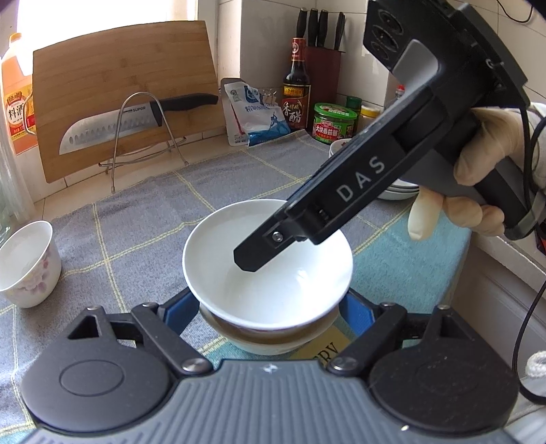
which one is more distant the point at column 126, row 155 or the point at column 158, row 74
Answer: The point at column 126, row 155
quick q: the point at column 420, row 179 farther from cam than the point at column 404, row 156? Answer yes or no.
Answer: Yes
Is the point at column 469, row 217 or the point at column 162, row 261 the nearer one?
Answer: The point at column 469, row 217
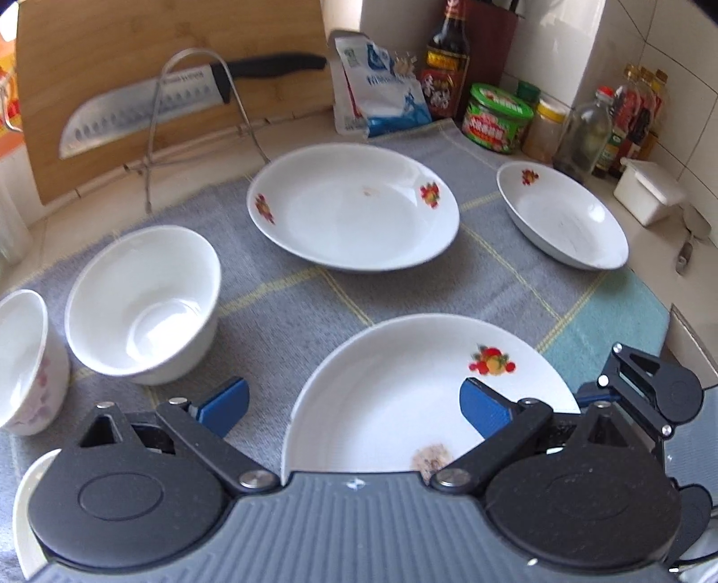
which one is more distant the point at column 432, row 76 or the point at column 298, row 369
Answer: The point at column 432, row 76
quick q: the point at column 478, row 436 farther from cam than the point at column 291, row 89? Answer yes or no.
Answer: No
Is the point at column 415, row 411 or the point at column 436, row 38 the nearer one?
Answer: The point at column 415, row 411
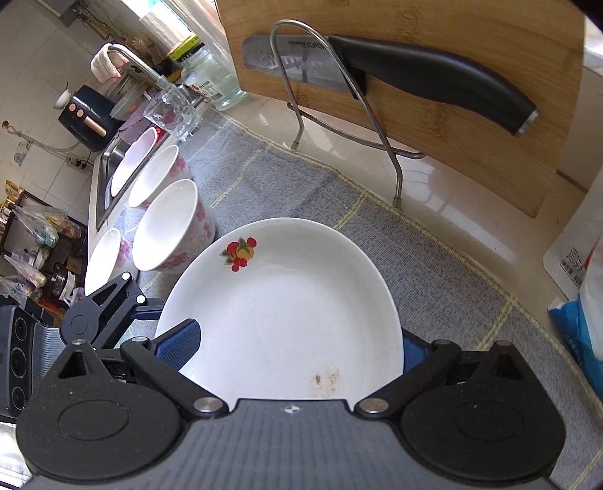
which one is more distant the point at column 403, row 312 or the point at column 65, row 289
Answer: The point at column 65, row 289
quick q: the point at column 73, row 141 farther from cam than the point at column 450, row 82? Answer yes or no.
Answer: Yes
Is the point at column 117, row 158 or the point at column 81, row 368 the nearer one?
Answer: The point at column 81, row 368
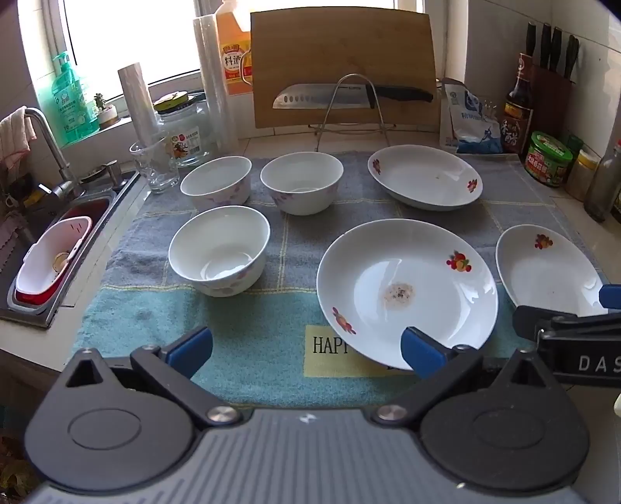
which one is more distant the point at column 307, row 223 or the point at column 410, row 306
Answer: The point at column 307, row 223
quick q: the point at column 281, row 280 farther from cam than the point at column 330, row 126? Answer yes or no.
Answer: No
Is the point at column 346, row 30 or the point at column 252, row 229 the nearer one?
Answer: The point at column 252, row 229
